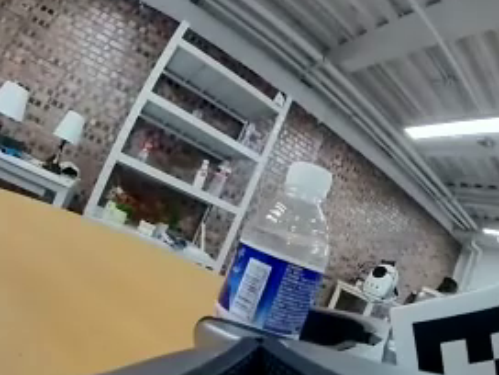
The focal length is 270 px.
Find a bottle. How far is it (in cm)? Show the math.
Pixel: (279, 263)
Opposite edges: (242, 231), (325, 262)
Apparent size = sqrt((325 - 242)**2 + (262 - 231)**2) = 89 px
True size ~ 5.8 cm
Depth = focal length * true size / apparent size = 270 * 5.8 / 89 = 17.6 cm
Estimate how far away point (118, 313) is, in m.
0.37
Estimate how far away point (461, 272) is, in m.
4.59
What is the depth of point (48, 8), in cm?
169.9
